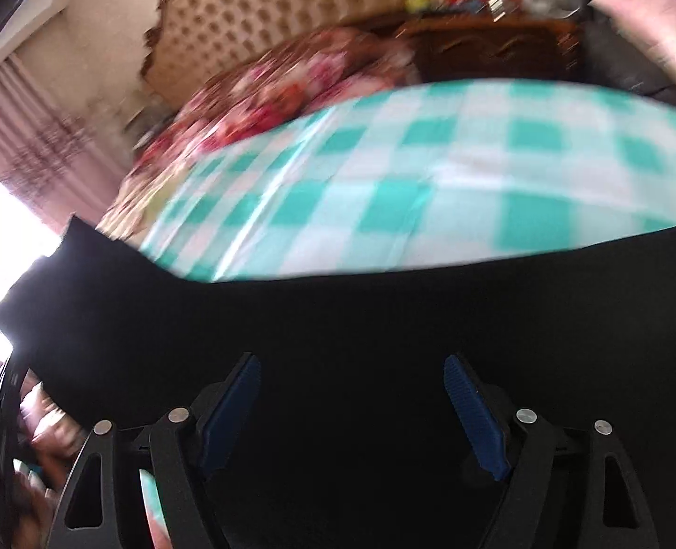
front-most of pixel [433, 147], pixel [165, 141] = pixel [433, 147]
pixel [455, 86] camera depth (cm) = 31.0
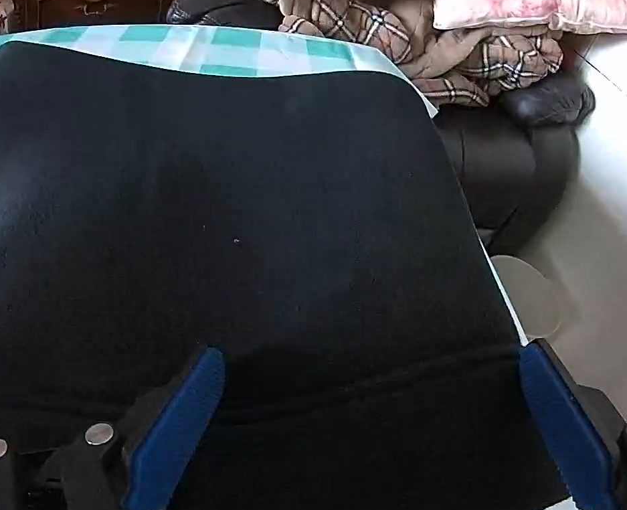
front-most of pixel [460, 162], pixel [361, 324] = pixel [361, 324]
pixel [493, 97] camera depth (cm) = 76.0
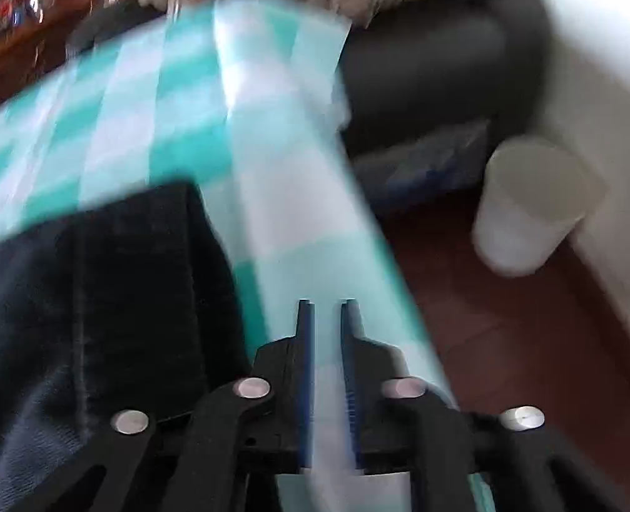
front-most of pixel [185, 277], pixel [119, 88] = pixel [185, 277]
pixel [619, 193] camera depth (cm) = 59.2
